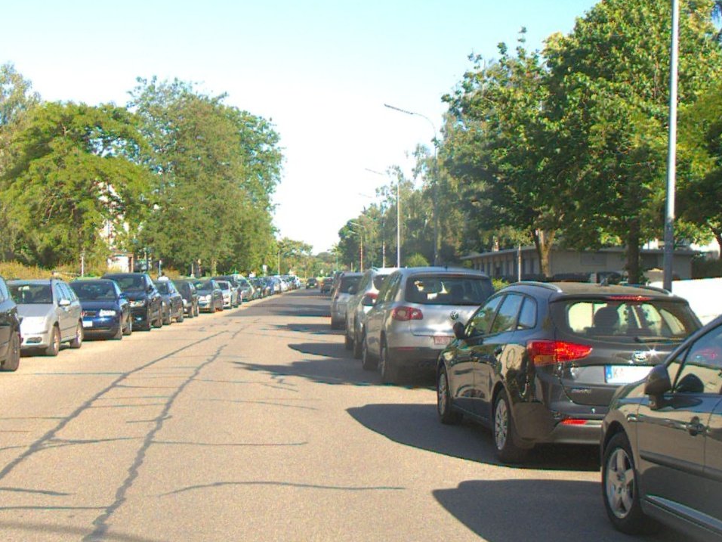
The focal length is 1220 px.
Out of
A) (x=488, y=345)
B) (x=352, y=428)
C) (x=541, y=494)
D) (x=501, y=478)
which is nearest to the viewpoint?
(x=541, y=494)

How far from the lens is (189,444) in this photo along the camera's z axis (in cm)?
1110

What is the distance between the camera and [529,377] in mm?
9948

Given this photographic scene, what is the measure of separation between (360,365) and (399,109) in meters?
35.7

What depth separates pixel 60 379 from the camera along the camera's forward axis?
18.2 metres

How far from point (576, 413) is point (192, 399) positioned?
6474mm

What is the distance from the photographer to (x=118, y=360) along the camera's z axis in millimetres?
22805

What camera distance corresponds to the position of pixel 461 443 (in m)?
11.8

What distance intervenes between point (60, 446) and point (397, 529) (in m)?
4.55

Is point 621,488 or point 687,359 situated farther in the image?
point 621,488

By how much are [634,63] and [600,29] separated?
2380 mm

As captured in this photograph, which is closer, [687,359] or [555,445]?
[687,359]

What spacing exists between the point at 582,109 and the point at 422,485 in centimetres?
1908

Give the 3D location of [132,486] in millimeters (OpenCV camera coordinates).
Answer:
(-1684, 1514, 8884)

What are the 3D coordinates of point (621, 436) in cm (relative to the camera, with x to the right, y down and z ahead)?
(166, 101, 807)

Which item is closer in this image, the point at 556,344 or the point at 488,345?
the point at 556,344

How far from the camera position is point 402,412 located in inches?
563

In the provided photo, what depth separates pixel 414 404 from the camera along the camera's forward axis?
15377mm

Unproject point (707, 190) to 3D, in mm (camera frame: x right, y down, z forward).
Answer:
(6048, -1341, 22215)

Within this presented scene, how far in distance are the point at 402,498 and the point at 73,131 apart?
56.9 meters

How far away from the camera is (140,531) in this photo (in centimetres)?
733

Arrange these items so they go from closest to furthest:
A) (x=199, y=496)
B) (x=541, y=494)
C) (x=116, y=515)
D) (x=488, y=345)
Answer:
(x=116, y=515) < (x=199, y=496) < (x=541, y=494) < (x=488, y=345)

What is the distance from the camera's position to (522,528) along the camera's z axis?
25.7ft
